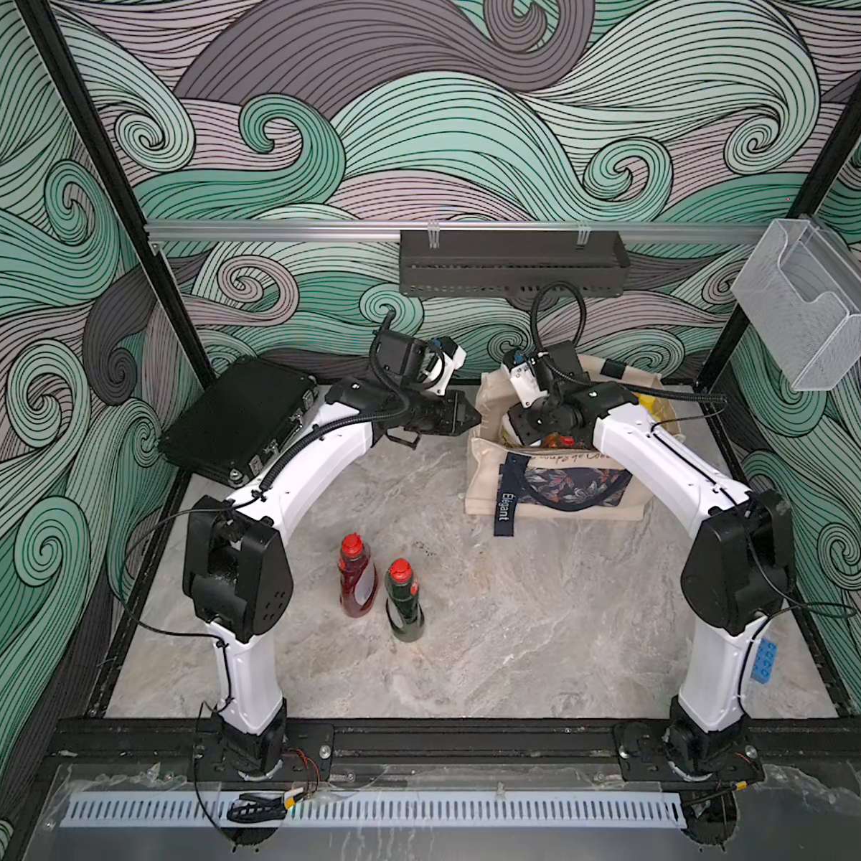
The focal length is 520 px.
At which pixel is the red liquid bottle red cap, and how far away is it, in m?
(359, 582), 0.795 m
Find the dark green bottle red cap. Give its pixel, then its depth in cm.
(405, 615), 76.4 cm
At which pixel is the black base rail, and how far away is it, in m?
(93, 751), 0.763 m
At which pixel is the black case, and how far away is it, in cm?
(227, 412), 119.9 cm
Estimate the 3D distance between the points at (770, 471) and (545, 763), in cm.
72.0
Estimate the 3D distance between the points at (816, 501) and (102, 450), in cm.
125.2
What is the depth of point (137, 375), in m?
1.00
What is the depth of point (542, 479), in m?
0.92
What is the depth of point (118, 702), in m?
0.79
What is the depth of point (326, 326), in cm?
117.2
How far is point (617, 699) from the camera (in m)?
0.80
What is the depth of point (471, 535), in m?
0.98
